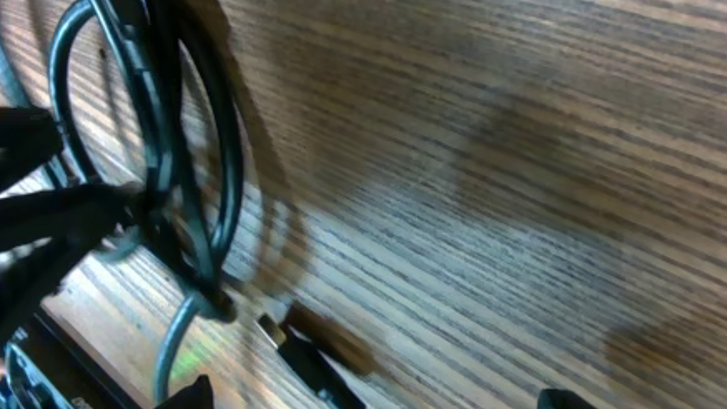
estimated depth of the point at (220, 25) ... 12.7 centimetres
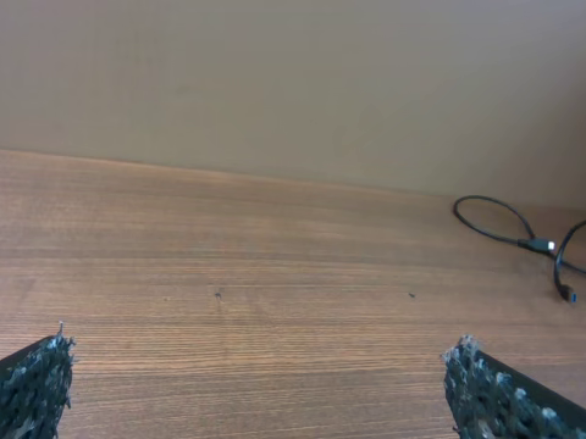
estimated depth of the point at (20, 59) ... 47.6 centimetres
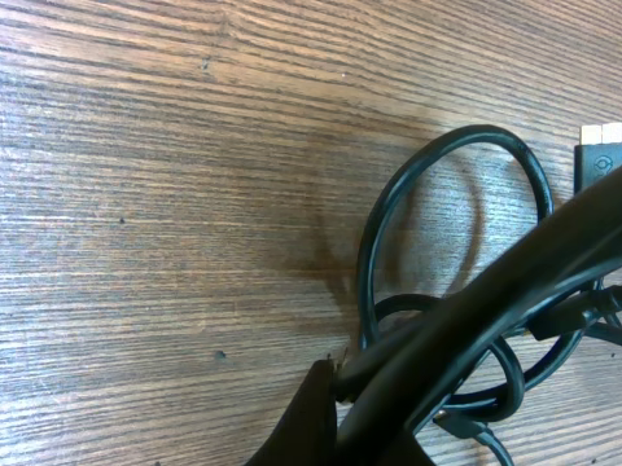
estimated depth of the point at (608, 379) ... 21.8 centimetres
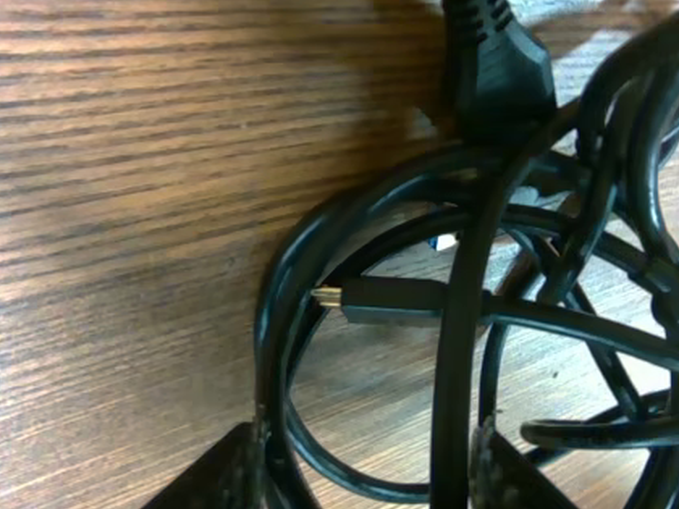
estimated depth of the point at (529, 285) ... 14.4 centimetres
